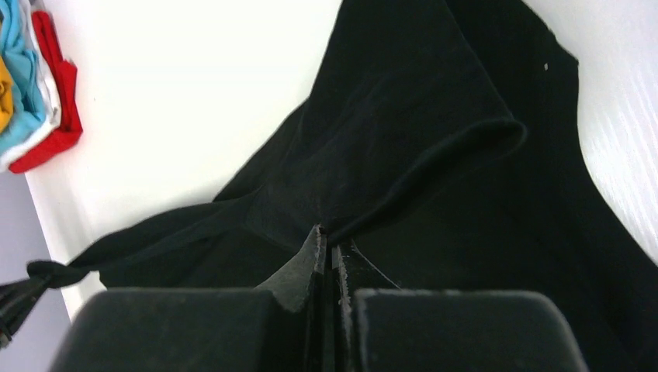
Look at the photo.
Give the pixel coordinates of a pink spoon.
Not in view

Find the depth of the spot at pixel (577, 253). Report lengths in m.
~0.226m

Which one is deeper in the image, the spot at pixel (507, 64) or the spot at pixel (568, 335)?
The spot at pixel (507, 64)

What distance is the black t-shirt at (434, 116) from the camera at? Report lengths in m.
~0.246m

